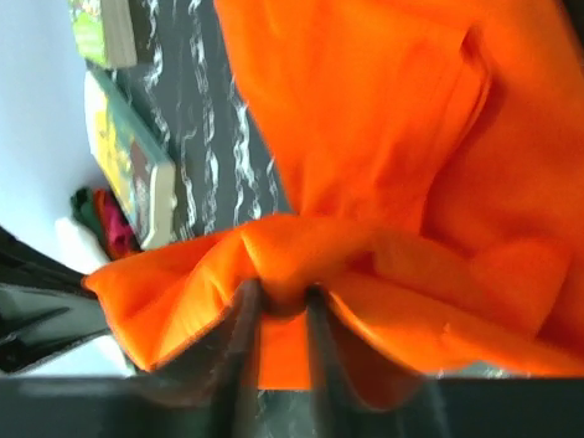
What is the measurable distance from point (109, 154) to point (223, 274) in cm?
51.3

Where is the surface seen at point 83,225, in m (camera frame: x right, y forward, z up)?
(-0.298, 0.691, -0.009)

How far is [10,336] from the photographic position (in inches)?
10.39

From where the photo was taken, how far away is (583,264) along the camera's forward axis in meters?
0.189

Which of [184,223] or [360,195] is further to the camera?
[184,223]

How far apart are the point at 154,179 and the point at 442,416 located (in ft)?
1.664

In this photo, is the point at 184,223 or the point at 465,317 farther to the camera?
the point at 184,223

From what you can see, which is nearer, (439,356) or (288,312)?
(288,312)

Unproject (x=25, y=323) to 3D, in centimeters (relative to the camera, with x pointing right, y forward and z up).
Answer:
(-14.8, 26.5, -5.8)

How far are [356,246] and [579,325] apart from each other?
109 millimetres

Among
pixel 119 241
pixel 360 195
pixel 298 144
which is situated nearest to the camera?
pixel 360 195

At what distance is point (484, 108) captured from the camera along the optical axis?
20.2 cm

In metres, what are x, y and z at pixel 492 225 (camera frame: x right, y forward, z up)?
(0.088, 0.212, -0.003)

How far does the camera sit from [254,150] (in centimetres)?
37.3

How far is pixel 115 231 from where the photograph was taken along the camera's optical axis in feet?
2.057

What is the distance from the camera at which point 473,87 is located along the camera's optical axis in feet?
0.648

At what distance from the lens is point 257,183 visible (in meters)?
0.384

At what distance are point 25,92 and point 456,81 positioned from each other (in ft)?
2.095

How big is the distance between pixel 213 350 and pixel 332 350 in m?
0.022

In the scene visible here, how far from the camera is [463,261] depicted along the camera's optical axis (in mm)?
204

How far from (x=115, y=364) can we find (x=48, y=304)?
0.442 m

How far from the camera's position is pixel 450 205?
22.6 centimetres

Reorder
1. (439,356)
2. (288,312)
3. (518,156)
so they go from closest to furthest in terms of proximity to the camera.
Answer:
(288,312), (439,356), (518,156)
